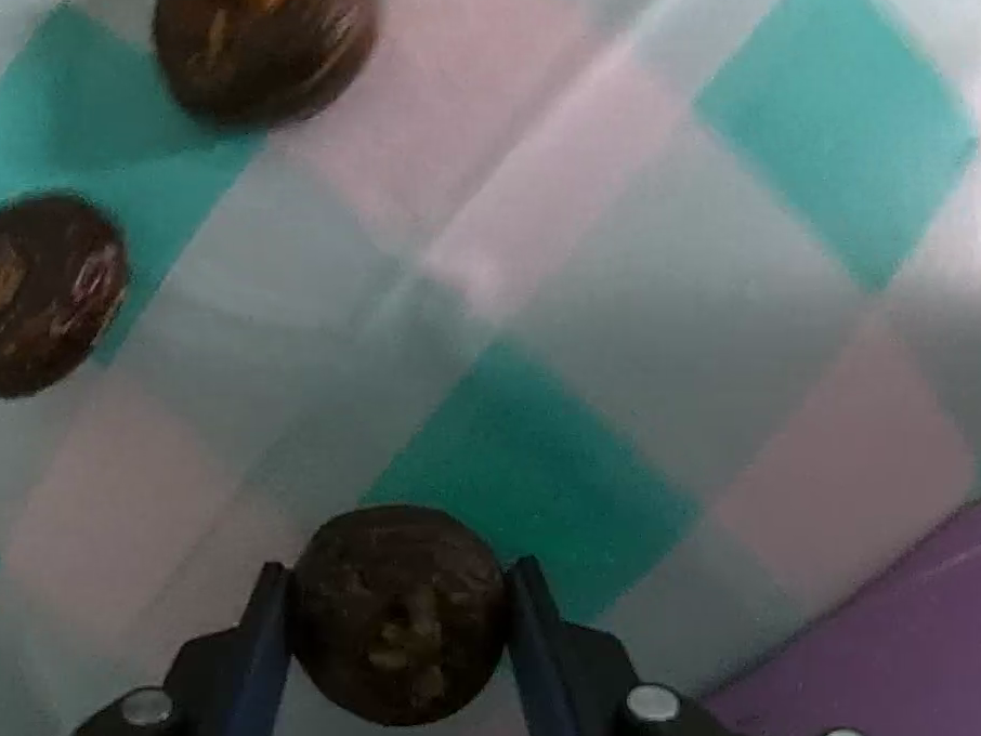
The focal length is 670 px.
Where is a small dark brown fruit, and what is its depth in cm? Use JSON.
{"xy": [400, 645], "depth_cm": 11.1}
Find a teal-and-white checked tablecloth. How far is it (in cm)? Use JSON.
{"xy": [786, 158], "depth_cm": 13.1}
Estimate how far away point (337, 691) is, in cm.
11.7
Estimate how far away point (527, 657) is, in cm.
10.1
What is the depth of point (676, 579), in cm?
15.9
